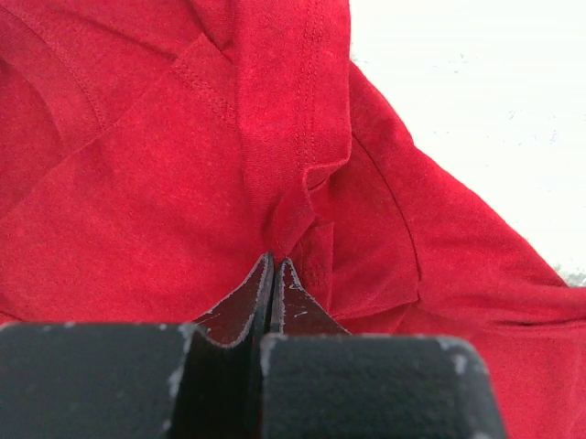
Tell me the distance from the viewpoint to point (315, 99). A rough figure will do. Answer in a sentence. From the lens, point (315, 99) is about 183 millimeters away.
So how far away from us is point (411, 171) in this picture? A rough figure will do. Answer in a sentence. The distance between the camera and point (411, 171) comes out to 195 millimeters.
Give me the depth of point (285, 144). A rough figure will do. Answer in a sentence. From the lens, point (285, 144) is about 182 millimeters away.
Is point (238, 312) farther from the camera than point (568, 198), or is it the other way around? Answer in a sentence. Between point (568, 198) and point (238, 312), the one that lies farther from the camera is point (568, 198).
